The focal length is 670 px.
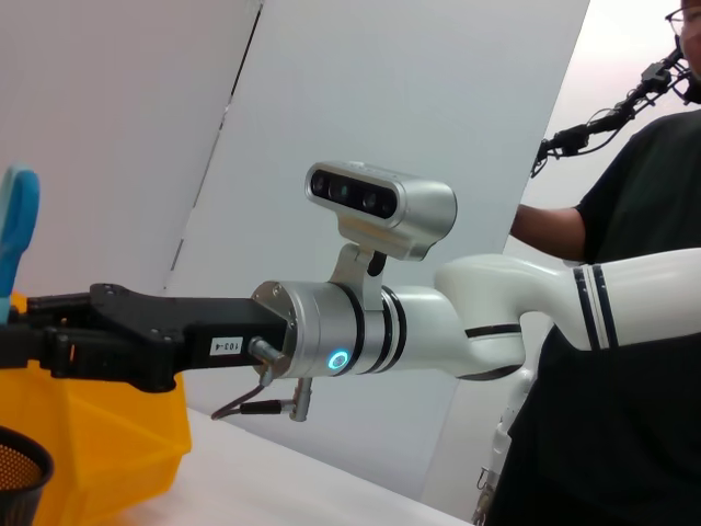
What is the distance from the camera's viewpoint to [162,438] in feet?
1.79

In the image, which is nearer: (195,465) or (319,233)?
(195,465)

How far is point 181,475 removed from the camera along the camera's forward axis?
0.64 meters

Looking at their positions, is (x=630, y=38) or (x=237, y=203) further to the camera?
(x=630, y=38)

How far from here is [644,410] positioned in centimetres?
81.2

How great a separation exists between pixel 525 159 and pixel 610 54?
146.3 cm

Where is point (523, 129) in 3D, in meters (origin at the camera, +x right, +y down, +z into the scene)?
(0.223, -0.169, 0.833)

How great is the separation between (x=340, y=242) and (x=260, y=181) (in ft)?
0.43

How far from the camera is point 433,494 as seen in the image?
2.52 m

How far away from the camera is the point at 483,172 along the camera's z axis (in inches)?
33.03

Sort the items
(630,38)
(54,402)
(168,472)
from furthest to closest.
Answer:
(630,38) → (168,472) → (54,402)

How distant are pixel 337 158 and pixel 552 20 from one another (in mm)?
310

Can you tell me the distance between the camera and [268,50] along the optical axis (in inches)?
33.92

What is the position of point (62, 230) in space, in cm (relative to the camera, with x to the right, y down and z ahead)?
(-27.0, -3.4, 64.8)

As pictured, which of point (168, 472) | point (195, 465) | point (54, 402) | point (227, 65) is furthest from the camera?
point (227, 65)

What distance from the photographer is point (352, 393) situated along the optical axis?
858mm

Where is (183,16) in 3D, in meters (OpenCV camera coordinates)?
(-0.168, -0.263, 0.709)

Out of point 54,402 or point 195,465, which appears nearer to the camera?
point 54,402

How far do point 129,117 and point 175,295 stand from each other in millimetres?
280

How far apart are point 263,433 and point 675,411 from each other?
19.84 inches

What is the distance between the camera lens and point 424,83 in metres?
0.84

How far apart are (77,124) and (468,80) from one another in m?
0.47

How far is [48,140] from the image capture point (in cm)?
58.5
